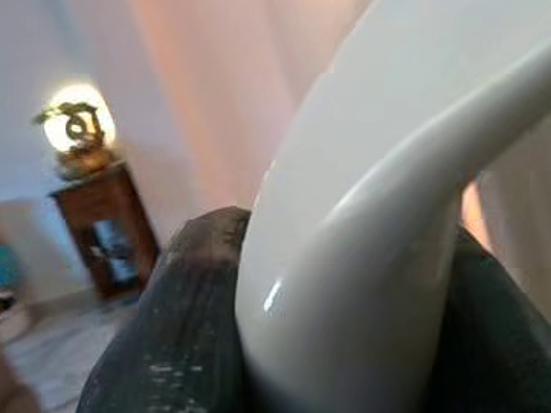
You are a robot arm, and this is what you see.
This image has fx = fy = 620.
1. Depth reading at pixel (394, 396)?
approx. 60 millimeters
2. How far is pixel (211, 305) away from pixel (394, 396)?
approx. 21 millimeters
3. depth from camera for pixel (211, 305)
approx. 65 millimeters
